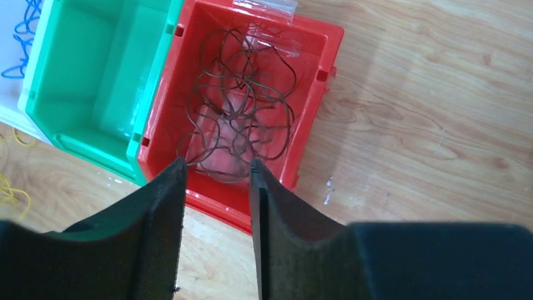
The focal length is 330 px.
Tell me the sideways distance I'd have to cover to line up with the red bin @ (x=310, y=120). Round it. 2 inches to the right
If the hand keeps moving straight where it points, how far until the fingertips are level with the red bin @ (x=310, y=120)? Round it. about 3 inches
